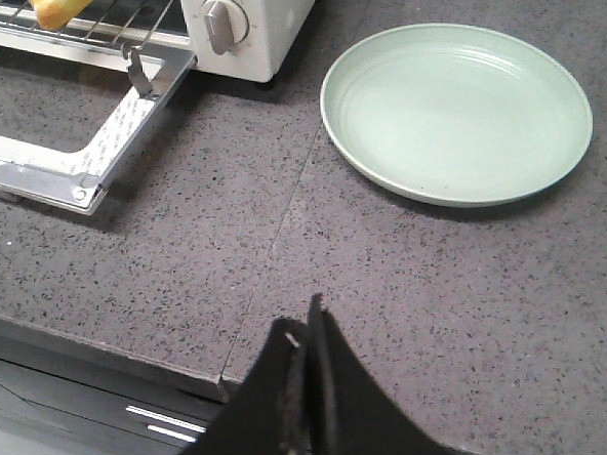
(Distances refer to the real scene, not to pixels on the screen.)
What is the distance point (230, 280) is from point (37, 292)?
0.124 metres

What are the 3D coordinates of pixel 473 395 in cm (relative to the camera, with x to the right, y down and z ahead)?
(9.3, 9.2, 28.2)

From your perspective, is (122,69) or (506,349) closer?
(506,349)

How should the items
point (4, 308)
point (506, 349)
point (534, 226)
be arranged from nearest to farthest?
1. point (506, 349)
2. point (4, 308)
3. point (534, 226)

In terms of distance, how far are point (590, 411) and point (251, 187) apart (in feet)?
0.821

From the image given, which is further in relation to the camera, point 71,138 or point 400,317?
point 71,138

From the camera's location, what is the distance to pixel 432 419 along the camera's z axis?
27.5 cm

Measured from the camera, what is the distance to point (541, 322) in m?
0.306

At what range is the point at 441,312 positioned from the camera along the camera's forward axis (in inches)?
12.26

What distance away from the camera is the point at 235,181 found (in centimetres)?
37.7

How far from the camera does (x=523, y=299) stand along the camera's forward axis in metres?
0.315

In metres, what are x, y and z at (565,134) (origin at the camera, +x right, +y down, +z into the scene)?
(0.191, -0.068, 0.374)

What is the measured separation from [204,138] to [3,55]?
0.235 meters

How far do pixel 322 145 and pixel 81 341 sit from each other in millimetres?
220

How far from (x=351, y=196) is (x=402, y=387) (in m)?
0.139

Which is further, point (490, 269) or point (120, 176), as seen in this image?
point (120, 176)

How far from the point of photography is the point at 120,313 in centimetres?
31.6

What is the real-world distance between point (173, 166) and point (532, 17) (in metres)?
0.369

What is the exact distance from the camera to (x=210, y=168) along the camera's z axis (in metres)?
0.385

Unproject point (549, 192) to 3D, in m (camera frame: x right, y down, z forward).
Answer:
(0.174, -0.025, 0.363)

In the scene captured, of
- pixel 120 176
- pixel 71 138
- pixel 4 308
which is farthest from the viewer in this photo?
pixel 71 138

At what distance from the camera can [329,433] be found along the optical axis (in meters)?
0.071

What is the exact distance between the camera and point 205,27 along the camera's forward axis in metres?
0.373
